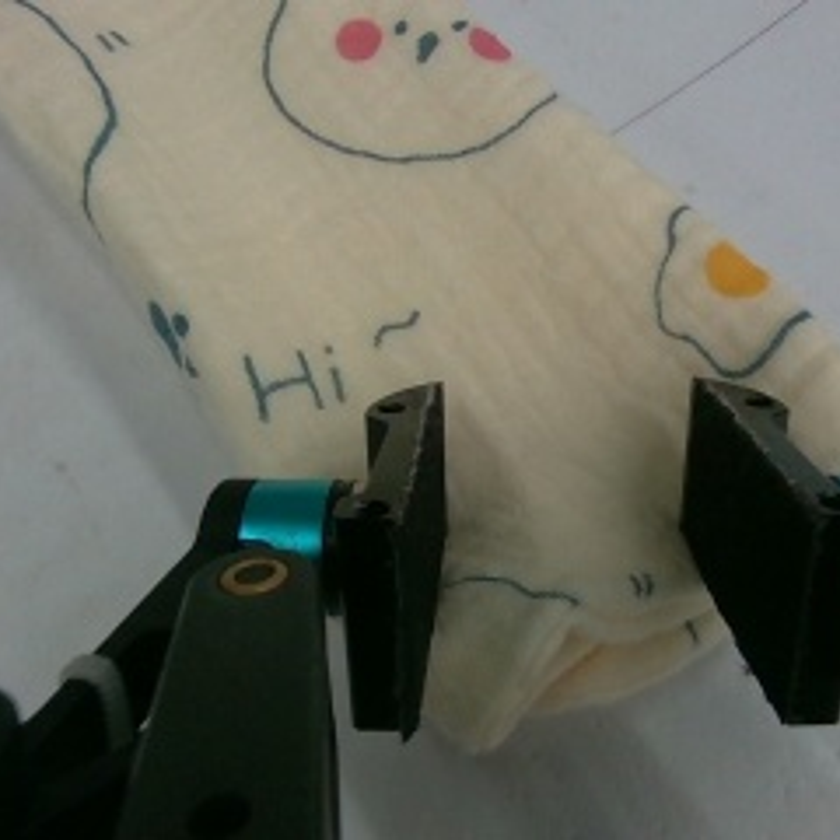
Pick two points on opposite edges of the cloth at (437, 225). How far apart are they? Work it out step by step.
Real span ~ 7.3 cm
Edges: (207, 401), (583, 115)
Apparent span = sqrt((583 - 207)**2 + (401 - 115)**2) = 472 px
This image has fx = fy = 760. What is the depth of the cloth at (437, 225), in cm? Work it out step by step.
Distance = focal length * real span / apparent span = 760 * 7.3 / 472 = 11.8 cm
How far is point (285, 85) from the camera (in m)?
0.13
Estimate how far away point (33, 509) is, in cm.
11.6
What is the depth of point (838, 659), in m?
0.07
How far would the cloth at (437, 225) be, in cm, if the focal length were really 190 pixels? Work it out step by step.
Distance = focal length * real span / apparent span = 190 * 7.3 / 472 = 2.9 cm
